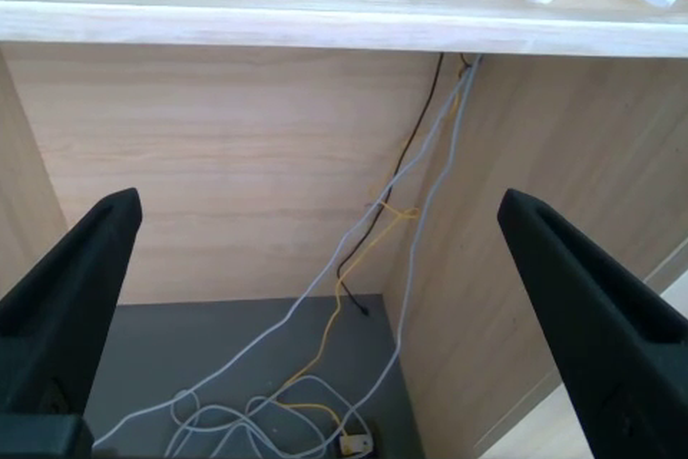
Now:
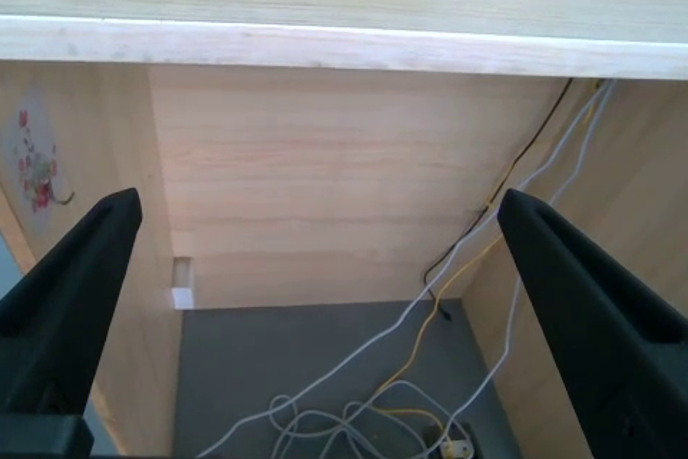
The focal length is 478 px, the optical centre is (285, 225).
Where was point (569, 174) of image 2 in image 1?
[449, 165]
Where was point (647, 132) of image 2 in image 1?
[500, 121]
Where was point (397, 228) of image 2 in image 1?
[299, 222]
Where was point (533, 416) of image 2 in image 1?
[431, 411]
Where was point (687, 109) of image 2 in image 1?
[525, 96]
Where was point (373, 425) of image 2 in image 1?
[274, 419]
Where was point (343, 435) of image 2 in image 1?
[242, 429]
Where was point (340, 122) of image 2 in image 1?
[212, 115]
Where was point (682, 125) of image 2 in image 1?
[523, 112]
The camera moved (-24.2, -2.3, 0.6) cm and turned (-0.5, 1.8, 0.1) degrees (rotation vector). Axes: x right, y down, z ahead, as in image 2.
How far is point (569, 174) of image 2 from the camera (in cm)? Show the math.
In image 1: (449, 165)
Lens distortion: small
With the camera's turn undone = (449, 165) rotated by (0.5, -1.8, -0.1) degrees = (432, 161)
Disparity in x = 432 - 569 = -137 px
Pixels from centre = 432 - 285 = 147 px
Depth = (focal length × move right - pixels from centre × move ahead) / disparity = (478 × (-24.2) - 147 × 0.6) / (-137) = (-11567.6 - 88.2) / (-137) = -11655.8 / (-137) = 85.1 cm
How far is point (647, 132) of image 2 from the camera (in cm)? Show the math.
In image 1: (500, 121)
Lens distortion: small
With the camera's turn undone = (500, 121) rotated by (0.5, -1.8, -0.1) degrees = (482, 118)
Disparity in x = 482 - 647 = -165 px
Pixels from centre = 482 - 285 = 197 px
Depth = (focal length × move right - pixels from centre × move ahead) / disparity = (478 × (-24.2) - 197 × 0.6) / (-165) = (-11567.6 - 118.2) / (-165) = -11685.8 / (-165) = 70.8 cm
